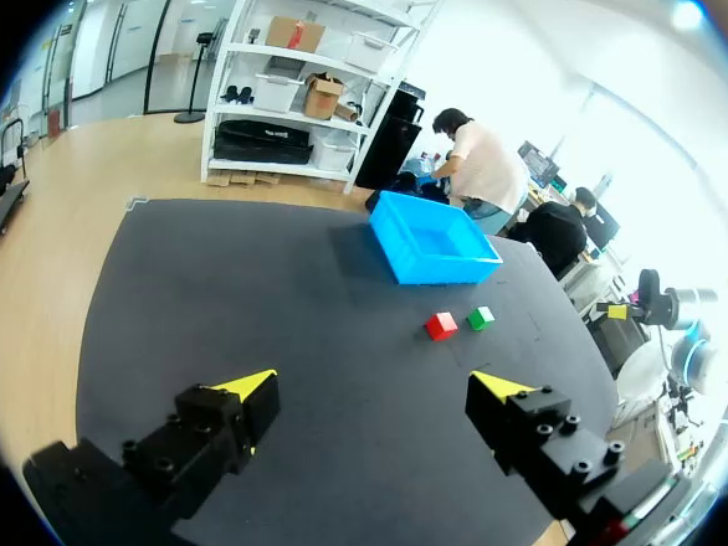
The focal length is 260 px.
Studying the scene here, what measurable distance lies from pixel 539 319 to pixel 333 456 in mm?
560

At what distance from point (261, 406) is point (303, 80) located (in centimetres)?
180.5

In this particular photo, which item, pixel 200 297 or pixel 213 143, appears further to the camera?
pixel 213 143

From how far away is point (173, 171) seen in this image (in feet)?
4.577

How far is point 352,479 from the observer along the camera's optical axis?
0.198 meters

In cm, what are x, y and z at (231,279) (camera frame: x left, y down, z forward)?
(16.9, 0.8, 30.4)

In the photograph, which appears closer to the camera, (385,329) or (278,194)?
(385,329)

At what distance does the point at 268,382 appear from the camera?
0.320ft

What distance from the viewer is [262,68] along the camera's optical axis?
44.69 inches

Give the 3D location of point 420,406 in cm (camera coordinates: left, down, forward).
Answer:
(-6.8, 16.1, 28.2)

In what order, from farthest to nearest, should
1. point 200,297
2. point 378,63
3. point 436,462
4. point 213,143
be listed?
point 213,143 > point 378,63 > point 200,297 > point 436,462

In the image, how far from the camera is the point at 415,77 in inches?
67.59

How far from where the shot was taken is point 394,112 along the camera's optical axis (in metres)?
1.758

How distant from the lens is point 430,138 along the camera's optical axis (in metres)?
2.201

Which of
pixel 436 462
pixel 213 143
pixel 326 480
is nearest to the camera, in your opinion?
pixel 326 480

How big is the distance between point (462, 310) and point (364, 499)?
0.341 metres

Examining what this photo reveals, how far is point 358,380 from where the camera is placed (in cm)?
28.1

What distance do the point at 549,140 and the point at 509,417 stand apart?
384.2 centimetres

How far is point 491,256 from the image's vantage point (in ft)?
1.596

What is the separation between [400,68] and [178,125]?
7.051 feet

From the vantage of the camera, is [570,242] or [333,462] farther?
[570,242]

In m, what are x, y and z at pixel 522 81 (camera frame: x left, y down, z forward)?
(-1.669, -2.086, 1.845)

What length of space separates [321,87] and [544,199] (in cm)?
240.2
